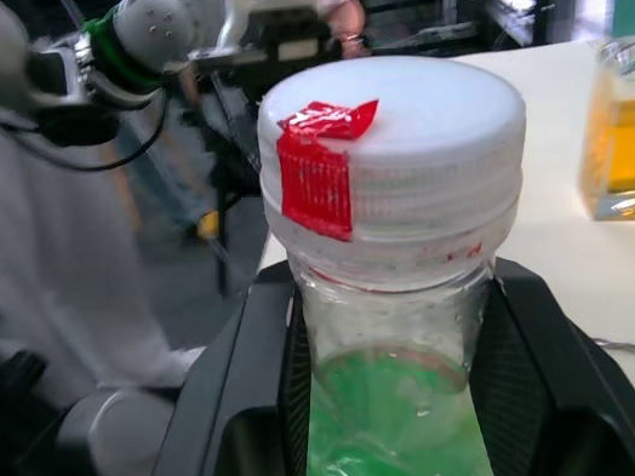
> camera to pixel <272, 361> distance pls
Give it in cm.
6.2 centimetres
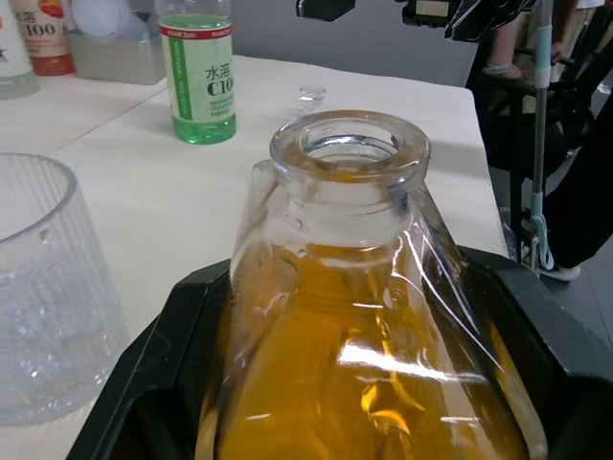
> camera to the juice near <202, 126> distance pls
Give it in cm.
36.4 centimetres
